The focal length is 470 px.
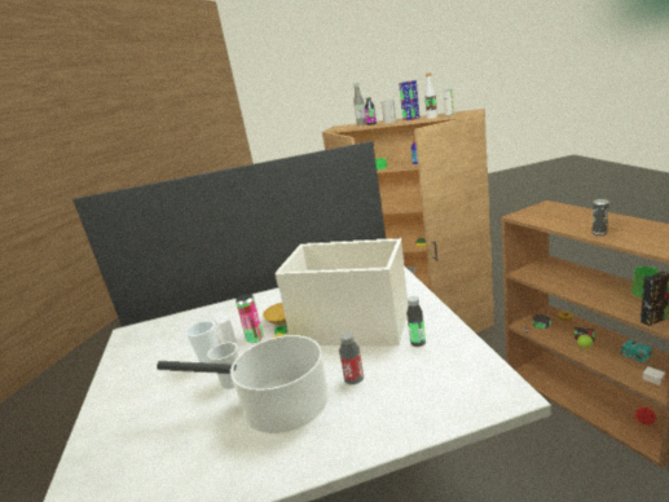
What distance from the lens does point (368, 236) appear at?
6.036 feet

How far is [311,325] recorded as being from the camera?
126.9 cm

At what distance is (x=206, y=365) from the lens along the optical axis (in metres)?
1.06

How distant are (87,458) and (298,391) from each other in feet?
1.57

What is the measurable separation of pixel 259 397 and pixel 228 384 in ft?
0.75

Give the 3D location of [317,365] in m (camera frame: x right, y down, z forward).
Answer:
(-0.035, 0.244, 1.008)

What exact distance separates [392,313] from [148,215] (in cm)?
93.0

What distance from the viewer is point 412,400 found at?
3.338 feet

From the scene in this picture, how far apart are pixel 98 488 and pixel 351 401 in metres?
0.52

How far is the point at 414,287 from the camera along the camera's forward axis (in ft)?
4.95

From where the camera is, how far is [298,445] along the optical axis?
0.95 meters

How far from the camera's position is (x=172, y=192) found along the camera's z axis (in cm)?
162.4

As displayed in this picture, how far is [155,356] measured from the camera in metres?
1.39

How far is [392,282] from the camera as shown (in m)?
1.18

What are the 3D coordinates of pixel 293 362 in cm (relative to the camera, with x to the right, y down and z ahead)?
(-10.0, 27.4, 116.1)

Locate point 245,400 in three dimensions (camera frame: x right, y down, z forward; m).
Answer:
(-0.185, 0.312, 0.996)

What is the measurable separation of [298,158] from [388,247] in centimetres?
55.1

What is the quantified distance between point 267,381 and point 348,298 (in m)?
0.28
